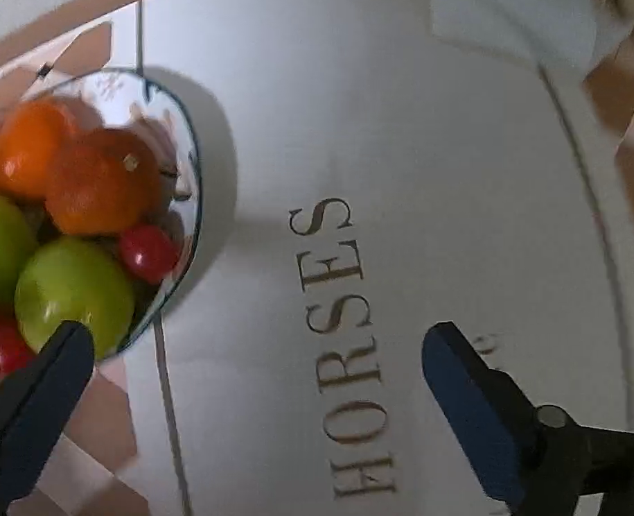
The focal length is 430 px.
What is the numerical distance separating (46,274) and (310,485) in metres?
0.14

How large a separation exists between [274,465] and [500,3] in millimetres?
261

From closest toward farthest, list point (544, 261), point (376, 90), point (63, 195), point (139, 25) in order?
point (63, 195), point (544, 261), point (376, 90), point (139, 25)

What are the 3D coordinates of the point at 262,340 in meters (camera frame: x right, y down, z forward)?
(-0.024, 0.037, 0.191)

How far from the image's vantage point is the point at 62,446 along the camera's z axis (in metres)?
0.20

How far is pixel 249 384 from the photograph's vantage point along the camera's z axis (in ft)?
0.62

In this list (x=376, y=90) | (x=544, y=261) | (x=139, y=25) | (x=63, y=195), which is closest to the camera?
(x=63, y=195)

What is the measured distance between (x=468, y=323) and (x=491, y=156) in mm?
78

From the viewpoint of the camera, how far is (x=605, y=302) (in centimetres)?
17.2

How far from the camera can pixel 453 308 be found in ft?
0.60

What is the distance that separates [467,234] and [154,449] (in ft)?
0.59

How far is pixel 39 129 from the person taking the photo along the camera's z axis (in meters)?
0.17

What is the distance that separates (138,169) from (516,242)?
17.0 centimetres

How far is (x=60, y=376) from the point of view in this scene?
3.42 inches

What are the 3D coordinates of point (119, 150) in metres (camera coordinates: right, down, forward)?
(-0.081, -0.043, 0.159)

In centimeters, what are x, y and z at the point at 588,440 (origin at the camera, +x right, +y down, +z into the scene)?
(5.5, 3.8, 6.8)

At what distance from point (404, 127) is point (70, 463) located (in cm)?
25.4

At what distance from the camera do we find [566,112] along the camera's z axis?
0.19 metres

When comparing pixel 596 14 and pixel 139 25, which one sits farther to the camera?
pixel 139 25

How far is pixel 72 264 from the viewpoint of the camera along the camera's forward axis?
0.468 feet

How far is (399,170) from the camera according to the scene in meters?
0.20

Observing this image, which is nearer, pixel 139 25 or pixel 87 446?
pixel 87 446
